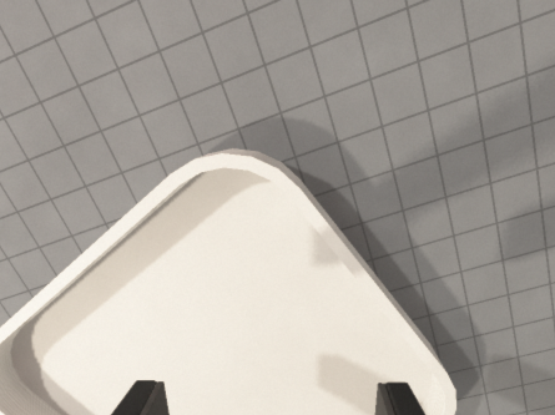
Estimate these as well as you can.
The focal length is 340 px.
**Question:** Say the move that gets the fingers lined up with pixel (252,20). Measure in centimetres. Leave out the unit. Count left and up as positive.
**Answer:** 1.1, 13.8

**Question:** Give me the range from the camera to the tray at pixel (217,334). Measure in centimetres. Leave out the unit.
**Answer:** 19.6

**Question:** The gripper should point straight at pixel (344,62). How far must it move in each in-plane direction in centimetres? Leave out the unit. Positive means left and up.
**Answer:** -2.9, 12.1

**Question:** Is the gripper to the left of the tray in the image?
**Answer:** No.

